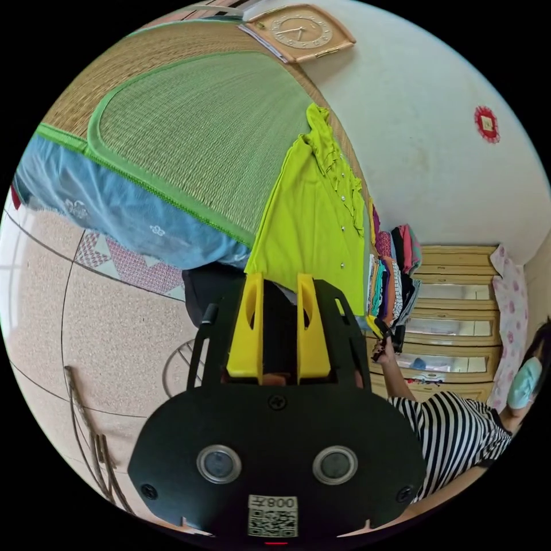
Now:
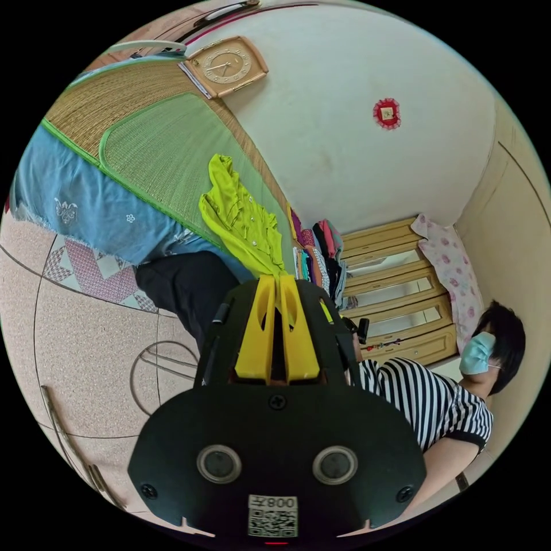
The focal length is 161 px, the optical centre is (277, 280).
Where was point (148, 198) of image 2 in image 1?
[181, 201]
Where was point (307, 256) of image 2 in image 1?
[385, 269]
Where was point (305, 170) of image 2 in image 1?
[397, 165]
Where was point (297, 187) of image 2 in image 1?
[384, 182]
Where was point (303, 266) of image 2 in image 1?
[378, 280]
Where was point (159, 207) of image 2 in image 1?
[205, 219]
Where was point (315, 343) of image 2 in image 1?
on the gripper
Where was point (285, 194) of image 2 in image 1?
[369, 187]
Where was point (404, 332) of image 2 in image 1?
[449, 374]
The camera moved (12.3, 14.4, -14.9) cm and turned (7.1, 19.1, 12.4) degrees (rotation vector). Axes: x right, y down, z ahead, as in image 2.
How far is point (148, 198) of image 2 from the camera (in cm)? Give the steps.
In image 1: (181, 201)
Lens distortion: too large to triangulate
Estimated depth ≈ 26.5 cm
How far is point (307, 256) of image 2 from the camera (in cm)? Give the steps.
In image 1: (385, 269)
Lens distortion: too large to triangulate
Estimated depth ≈ 134.5 cm
